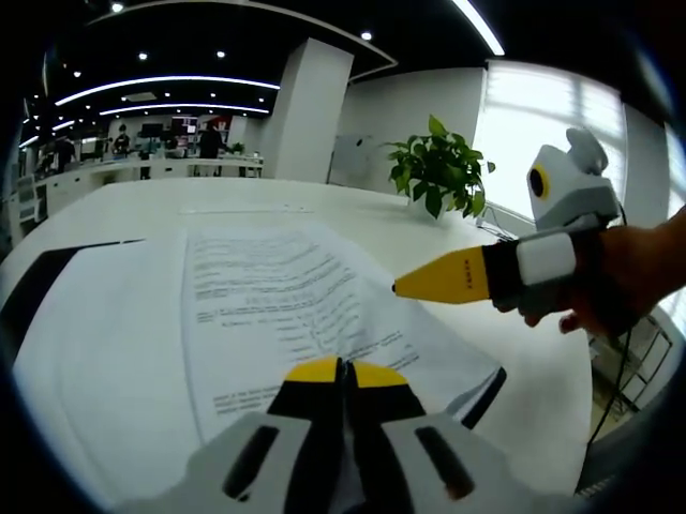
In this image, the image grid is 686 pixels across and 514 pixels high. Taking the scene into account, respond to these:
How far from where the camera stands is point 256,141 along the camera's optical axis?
19.383 ft

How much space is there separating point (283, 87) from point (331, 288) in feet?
10.574

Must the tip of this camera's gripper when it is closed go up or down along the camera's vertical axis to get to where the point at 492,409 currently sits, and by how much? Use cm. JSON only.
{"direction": "down", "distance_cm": 4.3}

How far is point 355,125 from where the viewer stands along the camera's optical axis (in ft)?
10.492

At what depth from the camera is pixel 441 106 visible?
210.7 cm

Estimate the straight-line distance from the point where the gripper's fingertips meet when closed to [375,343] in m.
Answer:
0.026

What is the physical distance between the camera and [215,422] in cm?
6.5

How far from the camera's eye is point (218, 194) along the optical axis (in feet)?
1.635

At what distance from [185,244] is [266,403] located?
200 millimetres

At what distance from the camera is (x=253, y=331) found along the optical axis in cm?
12.3

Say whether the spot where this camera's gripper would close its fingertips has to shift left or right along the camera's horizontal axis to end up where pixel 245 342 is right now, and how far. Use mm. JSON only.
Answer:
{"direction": "left", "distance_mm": 61}

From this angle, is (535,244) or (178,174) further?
(178,174)

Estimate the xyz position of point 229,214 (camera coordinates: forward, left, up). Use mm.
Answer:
(357, 205, 74)

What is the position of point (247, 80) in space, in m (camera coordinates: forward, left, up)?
(3.332, 2.080, 3.711)

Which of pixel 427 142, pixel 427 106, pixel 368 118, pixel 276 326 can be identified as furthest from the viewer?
pixel 368 118

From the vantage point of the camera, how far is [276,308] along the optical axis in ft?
0.486

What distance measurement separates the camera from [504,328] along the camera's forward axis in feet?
0.633

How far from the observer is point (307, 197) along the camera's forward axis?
2.102 feet

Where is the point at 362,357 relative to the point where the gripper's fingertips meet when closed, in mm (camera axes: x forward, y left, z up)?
(8, -7, -1)

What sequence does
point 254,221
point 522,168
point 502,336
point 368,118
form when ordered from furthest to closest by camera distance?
point 368,118 → point 522,168 → point 254,221 → point 502,336

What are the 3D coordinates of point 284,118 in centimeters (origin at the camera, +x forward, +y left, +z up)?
(224.9, 72.6, 164.5)

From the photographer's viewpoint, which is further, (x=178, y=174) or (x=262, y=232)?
(x=178, y=174)

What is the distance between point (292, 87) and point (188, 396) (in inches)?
118.21

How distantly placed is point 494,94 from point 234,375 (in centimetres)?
288.6

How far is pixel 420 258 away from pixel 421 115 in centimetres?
280.4

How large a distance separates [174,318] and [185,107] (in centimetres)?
743.6
